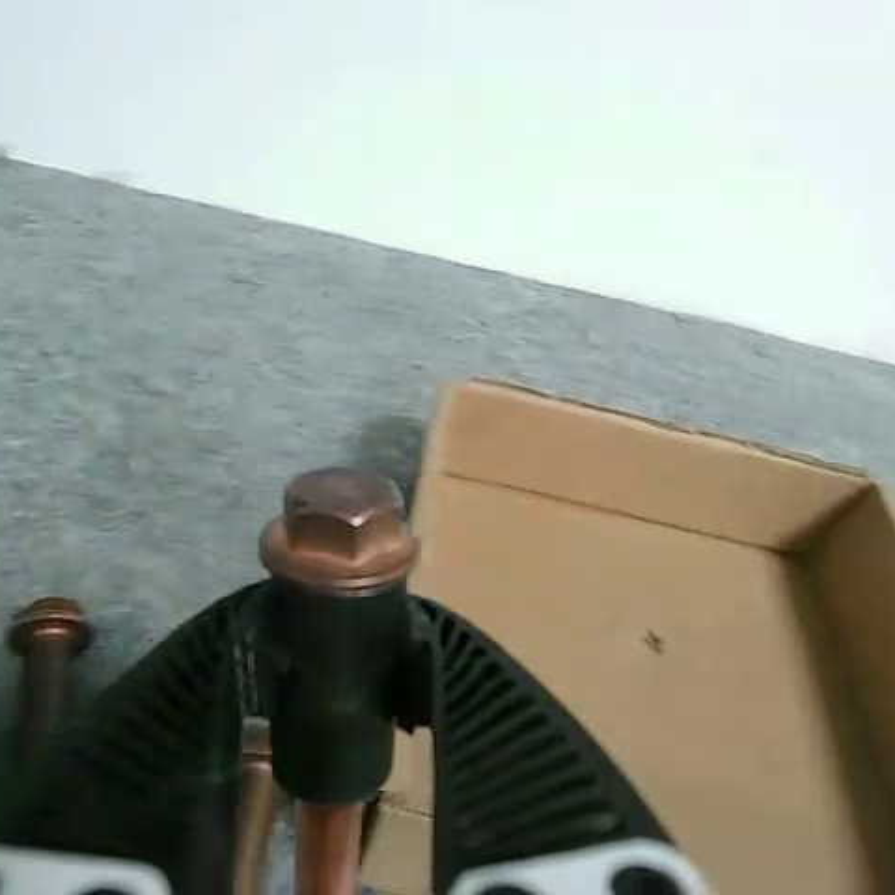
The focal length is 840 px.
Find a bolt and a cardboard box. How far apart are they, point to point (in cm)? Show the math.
Bolt: at (344, 541), depth ≈ 10.5 cm
Cardboard box: at (720, 597), depth ≈ 28.5 cm
Difference across the image ≈ 12.5 cm
Depth difference = 28.5 - 10.5 = 18.0 cm
Straight-line distance = √(difference across the image² + depth difference²) = √(12.5² + 18.0²) = 21.9 cm
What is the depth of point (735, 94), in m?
0.38
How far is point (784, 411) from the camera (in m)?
0.39
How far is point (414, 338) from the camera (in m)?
0.38
